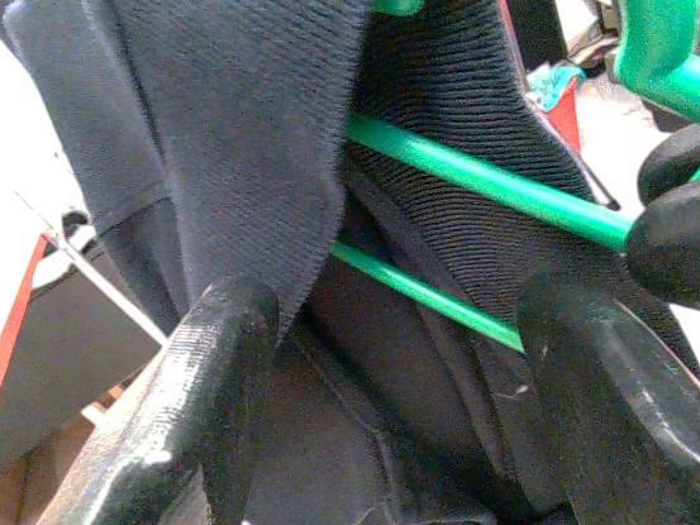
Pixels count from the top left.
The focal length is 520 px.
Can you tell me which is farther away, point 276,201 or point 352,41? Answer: point 276,201
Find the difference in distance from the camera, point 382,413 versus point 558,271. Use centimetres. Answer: 5 cm
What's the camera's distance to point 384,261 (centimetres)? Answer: 13 cm
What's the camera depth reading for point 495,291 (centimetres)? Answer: 12 cm
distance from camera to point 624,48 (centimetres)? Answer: 6 cm
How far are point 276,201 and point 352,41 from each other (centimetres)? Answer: 4 cm
